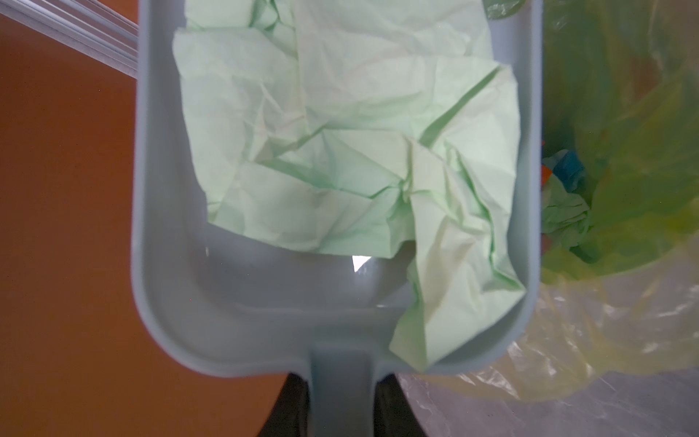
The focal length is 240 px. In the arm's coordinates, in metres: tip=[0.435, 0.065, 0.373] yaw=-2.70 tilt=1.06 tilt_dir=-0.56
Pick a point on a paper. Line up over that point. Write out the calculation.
Paper: pixel (350, 110)
Spot straight below the gripper: (339, 355)
Gap right in the image ≈ 0.035 m
Gap up in the image ≈ 0.067 m
Image right, in the arm's axes = (cos(yaw), sin(yaw)) = (cos(-2.70), sin(-2.70)) = (-0.904, -0.427)
Image up, in the arm's axes = (-sin(yaw), cos(yaw)) = (0.427, -0.904)
Move = gap right * image right + gap up * image up = 0.035 * (-0.904, -0.427) + 0.067 * (0.427, -0.904) = (-0.003, -0.076) m
New position = tip + move = (0.435, 0.065) + (-0.003, -0.076) = (0.432, -0.011) m
Length of the move = sqrt((-0.003)^2 + (-0.076)^2) = 0.076 m
Already lined up (within 0.02 m)? 0.076 >= 0.02, so no
